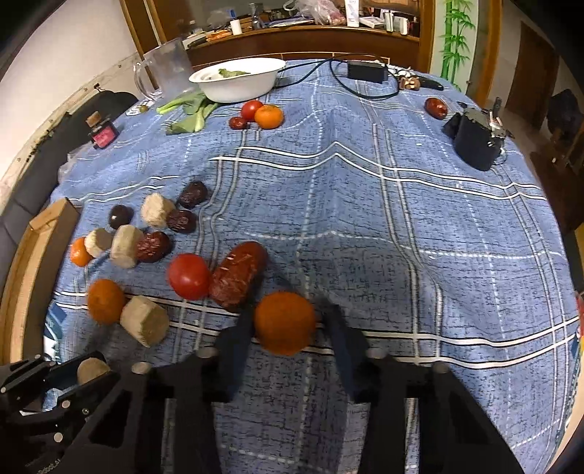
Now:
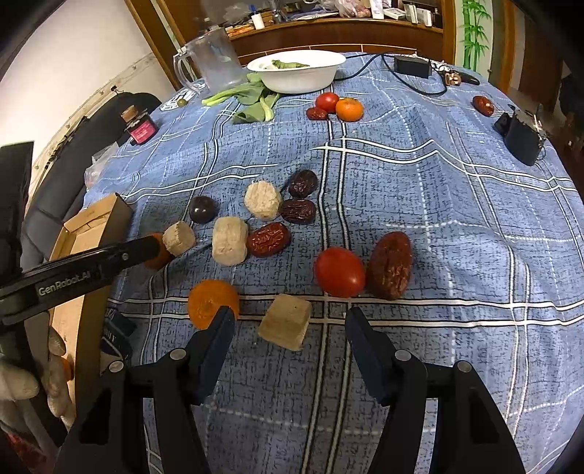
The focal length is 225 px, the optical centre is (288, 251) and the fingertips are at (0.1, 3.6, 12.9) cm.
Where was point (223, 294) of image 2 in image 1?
[109, 292]
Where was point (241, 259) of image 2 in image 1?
[132, 263]
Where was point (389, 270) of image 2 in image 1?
[223, 282]
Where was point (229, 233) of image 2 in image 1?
[122, 240]
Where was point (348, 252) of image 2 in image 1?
[201, 261]
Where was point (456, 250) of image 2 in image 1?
[330, 266]
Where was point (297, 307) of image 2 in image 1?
[142, 308]
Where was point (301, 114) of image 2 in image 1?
[226, 123]
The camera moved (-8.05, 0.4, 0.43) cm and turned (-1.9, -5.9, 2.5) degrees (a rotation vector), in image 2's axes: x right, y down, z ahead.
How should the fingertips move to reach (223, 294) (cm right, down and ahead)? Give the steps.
Same point in image 1: (109, 292)
Lens distortion: too large to triangulate
Estimated depth ≈ 13.8 cm
Right of the camera ≈ -4.2 cm
Down from the camera ≈ 2.8 cm
Offset = (right, down, depth) - fingertips = (-4.2, 2.8, 13.8) - (0.1, 3.6, 12.9) = (-4.3, -0.8, 0.9) cm
Would closing now pinch that exact spot? maybe
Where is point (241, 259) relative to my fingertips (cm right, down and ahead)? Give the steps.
Same point in image 1: (132, 263)
Lens distortion: too large to triangulate
Estimated depth ≈ 16.5 cm
Right of the camera = (x - centre x) · depth / focal length = (241 - 288) · 16.5 / 225 = -3.4 cm
Down from the camera = (y - centre y) · depth / focal length = (259 - 251) · 16.5 / 225 = 0.6 cm
Offset = (right, down, depth) - fingertips = (-3.4, 0.6, 16.5) - (0.1, 3.6, 12.9) = (-3.5, -3.0, 3.6) cm
Would closing now pinch that exact spot? no
